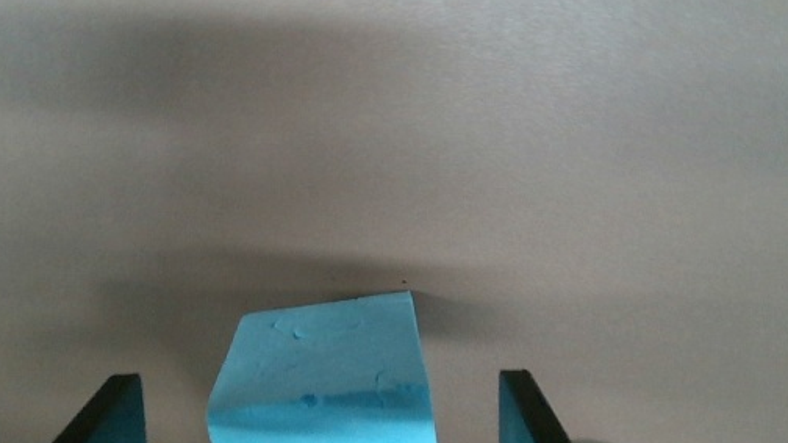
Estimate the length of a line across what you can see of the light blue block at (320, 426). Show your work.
Actual span ≈ 5.7 cm
Edge pixels: (212, 442), (430, 411)
Span in pixels = √((430 − 212)² + (442 − 411)²) = 220 px
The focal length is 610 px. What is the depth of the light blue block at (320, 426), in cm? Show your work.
Depth = focal length × actual span / span in pixels = 610 × 5.7 / 220 = 15.8 cm
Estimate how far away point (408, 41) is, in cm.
19.3
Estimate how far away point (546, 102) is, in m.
0.197
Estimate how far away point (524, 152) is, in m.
0.201
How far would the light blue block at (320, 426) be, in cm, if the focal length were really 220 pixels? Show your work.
Depth = focal length × actual span / span in pixels = 220 × 5.7 / 220 = 5.7 cm
